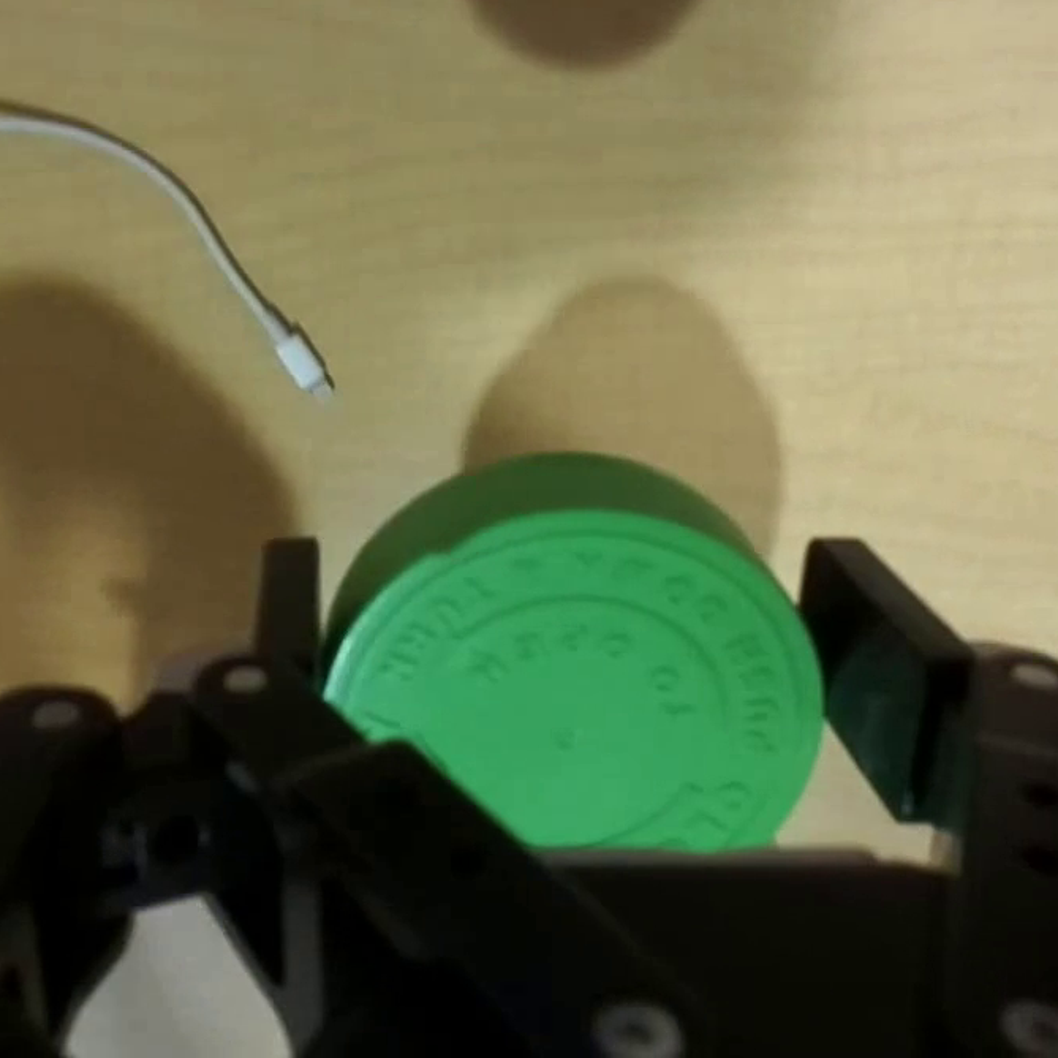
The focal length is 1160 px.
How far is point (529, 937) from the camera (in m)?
0.08
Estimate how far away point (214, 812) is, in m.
0.12
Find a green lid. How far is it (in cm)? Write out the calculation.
Pixel: (571, 641)
Edges: (394, 520), (800, 795)
Span in the image = √((800 − 394)² + (795 − 520)²) = 490 px
Real span ≈ 6.5 cm
Depth = focal length × real span ÷ span in the image = 1160 × 6.5 ÷ 490 = 15.4 cm
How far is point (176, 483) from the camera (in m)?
0.38
